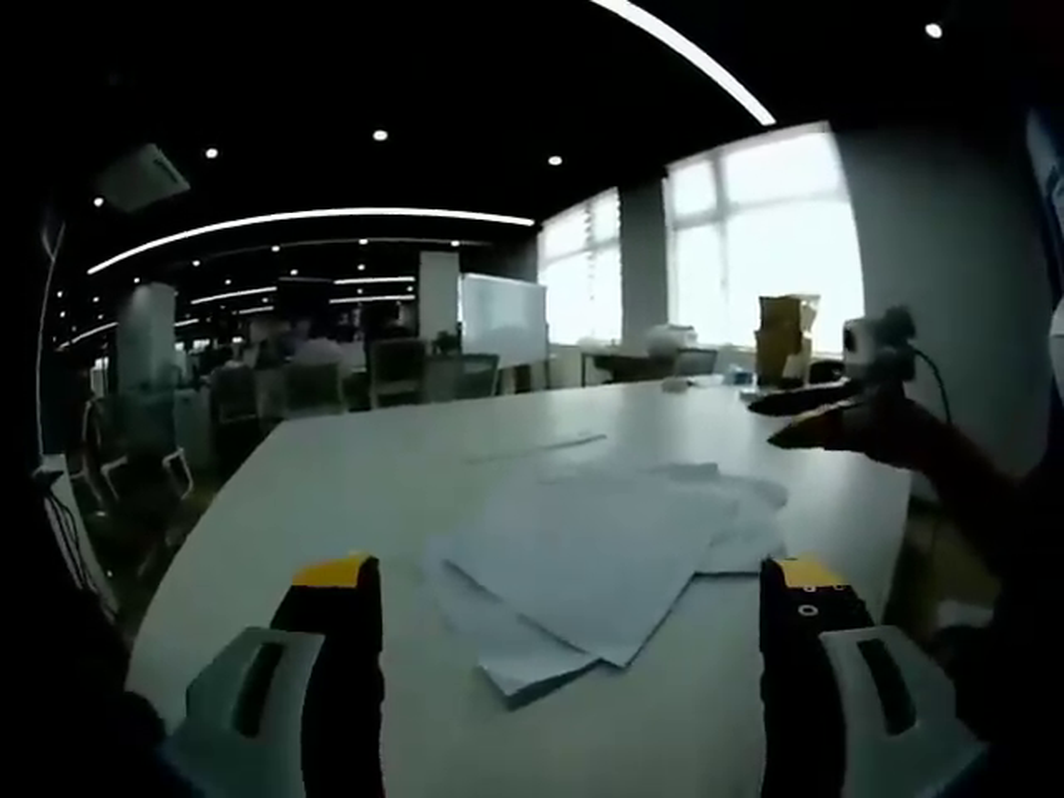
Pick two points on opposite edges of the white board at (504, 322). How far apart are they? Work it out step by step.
Actual size ≈ 59.7 cm
Opposite edges: (502, 278), (506, 366)
Apparent size = √((506 − 502)² + (366 − 278)²) = 88 px
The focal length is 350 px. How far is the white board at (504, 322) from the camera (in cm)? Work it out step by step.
Distance = focal length × actual size / apparent size = 350 × 59.7 / 88 = 237.4 cm
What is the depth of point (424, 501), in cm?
41.6
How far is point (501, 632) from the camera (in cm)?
20.6
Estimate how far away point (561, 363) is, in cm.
437.5
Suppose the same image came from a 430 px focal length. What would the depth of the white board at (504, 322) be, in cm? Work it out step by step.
Distance = focal length × actual size / apparent size = 430 × 59.7 / 88 = 291.7 cm
